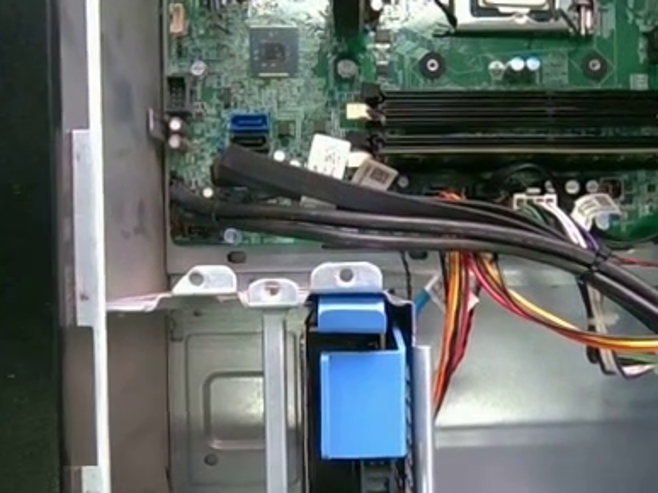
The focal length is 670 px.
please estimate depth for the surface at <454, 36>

~12.1 in.

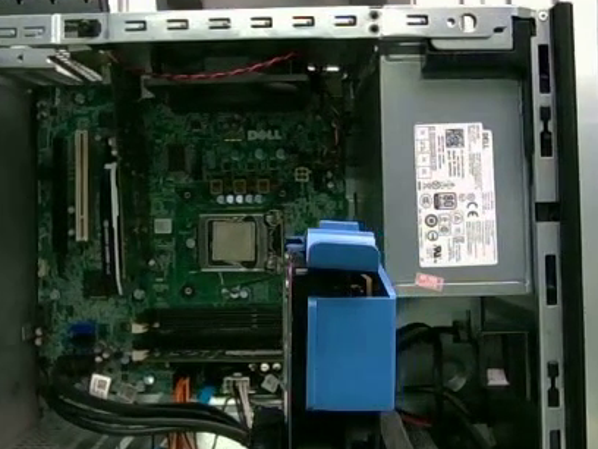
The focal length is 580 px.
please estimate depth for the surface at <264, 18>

~11.7 in.

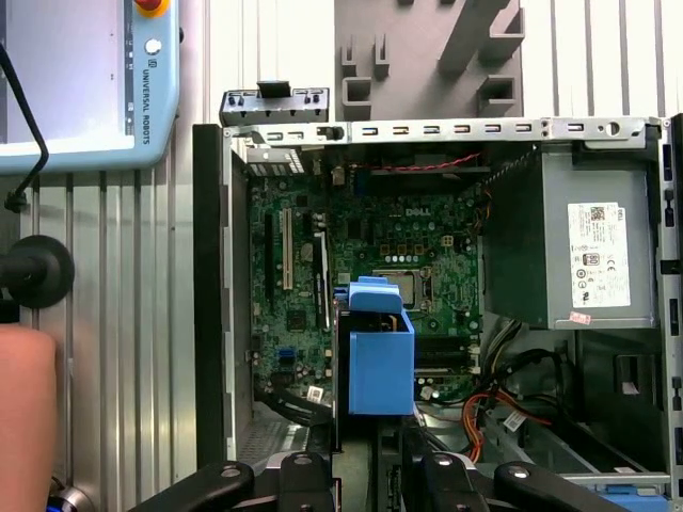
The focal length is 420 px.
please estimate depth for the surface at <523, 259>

~13.9 in.

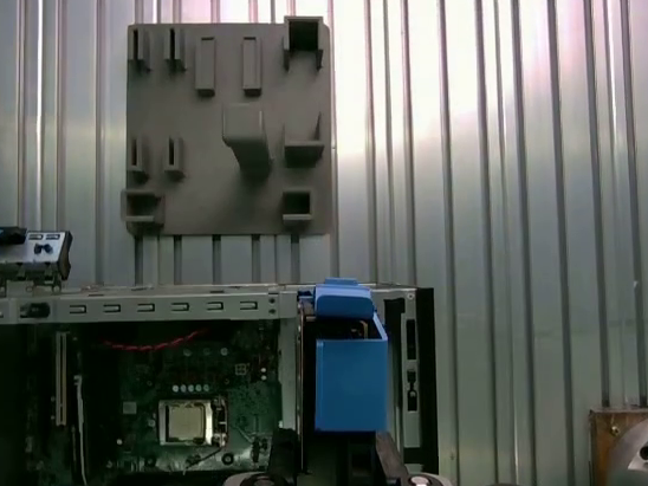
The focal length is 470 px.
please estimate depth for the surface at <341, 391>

~4.8 in.

